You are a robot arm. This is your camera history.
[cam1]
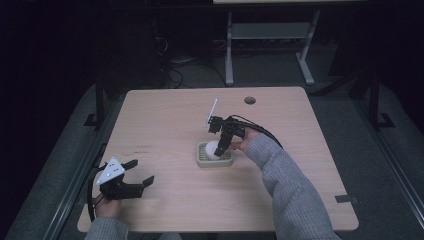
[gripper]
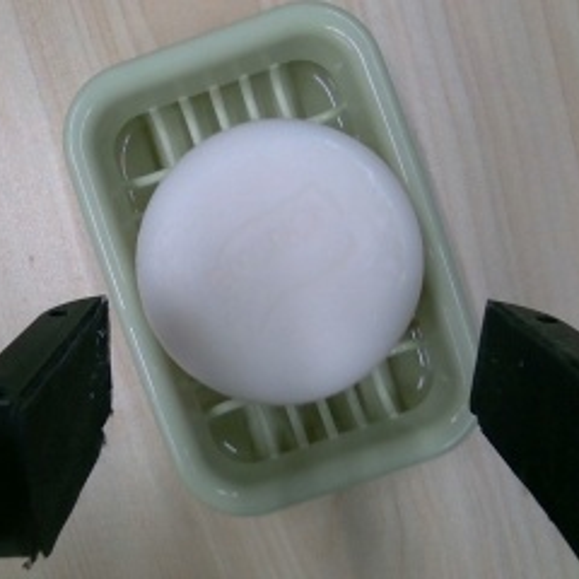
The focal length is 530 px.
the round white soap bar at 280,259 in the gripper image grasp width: 62 millimetres.
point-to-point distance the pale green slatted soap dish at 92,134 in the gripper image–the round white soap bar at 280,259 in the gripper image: 61 millimetres.
